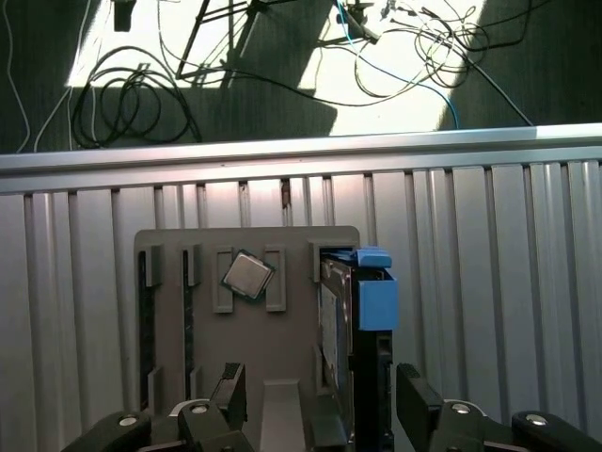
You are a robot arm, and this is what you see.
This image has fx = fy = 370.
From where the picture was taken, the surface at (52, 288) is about 34.2 cm away.
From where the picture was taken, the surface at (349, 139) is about 35.8 cm away.
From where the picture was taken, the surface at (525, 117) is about 122.9 cm away.
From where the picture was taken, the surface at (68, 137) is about 118.8 cm away.
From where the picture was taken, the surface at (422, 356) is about 35.7 cm away.
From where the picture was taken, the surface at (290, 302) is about 34.3 cm away.
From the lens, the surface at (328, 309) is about 27.6 cm away.
